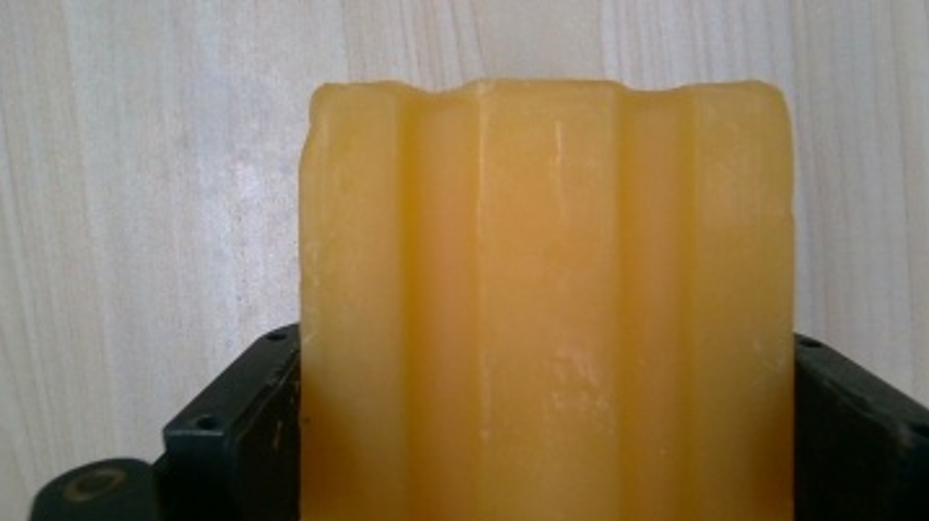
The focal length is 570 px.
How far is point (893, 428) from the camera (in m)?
0.064
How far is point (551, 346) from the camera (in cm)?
7.3
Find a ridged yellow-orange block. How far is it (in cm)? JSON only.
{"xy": [546, 351], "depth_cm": 7.3}
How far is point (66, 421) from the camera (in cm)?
16.8
